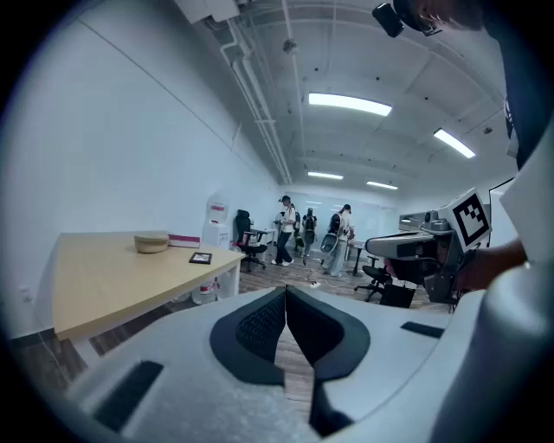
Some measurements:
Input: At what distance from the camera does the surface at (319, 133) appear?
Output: It's about 3380 mm away.
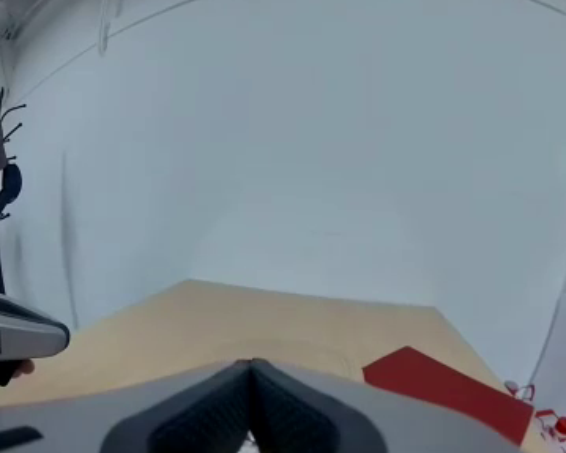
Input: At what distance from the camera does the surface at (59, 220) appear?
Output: It's about 1165 mm away.
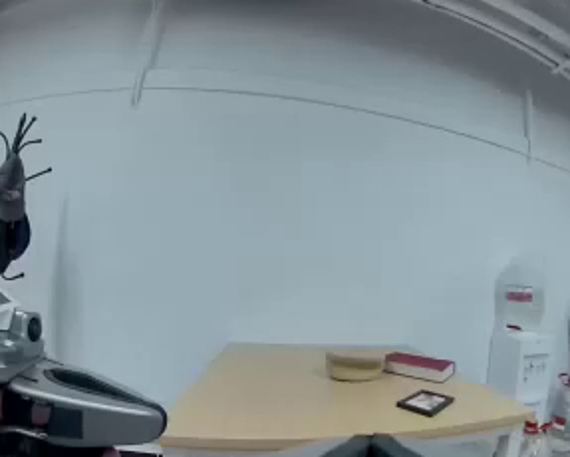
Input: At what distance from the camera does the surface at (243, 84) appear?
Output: It's about 1809 mm away.
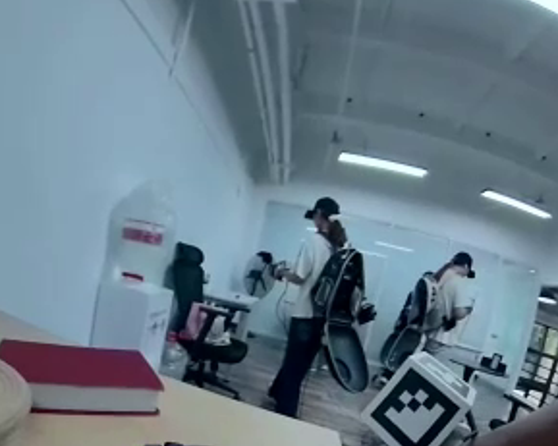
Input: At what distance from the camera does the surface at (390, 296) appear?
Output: It's about 4921 mm away.
